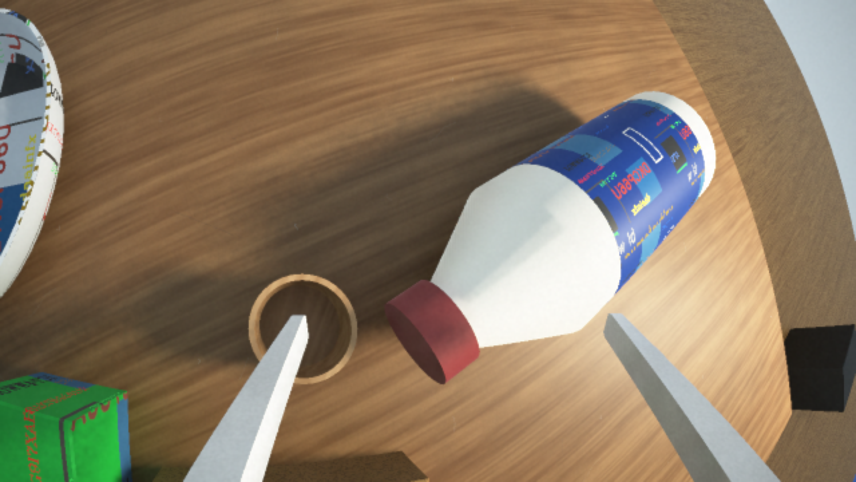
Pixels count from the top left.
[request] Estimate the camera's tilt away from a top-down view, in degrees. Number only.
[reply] 23
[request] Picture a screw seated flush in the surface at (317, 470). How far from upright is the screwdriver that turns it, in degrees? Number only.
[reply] 90
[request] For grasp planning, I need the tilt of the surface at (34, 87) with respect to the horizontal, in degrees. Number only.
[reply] 1
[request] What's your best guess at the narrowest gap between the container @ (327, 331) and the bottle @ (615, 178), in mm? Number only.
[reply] 10
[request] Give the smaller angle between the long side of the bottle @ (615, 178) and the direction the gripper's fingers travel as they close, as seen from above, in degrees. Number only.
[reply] 34
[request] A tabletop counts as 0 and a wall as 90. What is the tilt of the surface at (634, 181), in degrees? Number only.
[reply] 9
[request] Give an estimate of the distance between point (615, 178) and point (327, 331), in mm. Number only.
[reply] 109
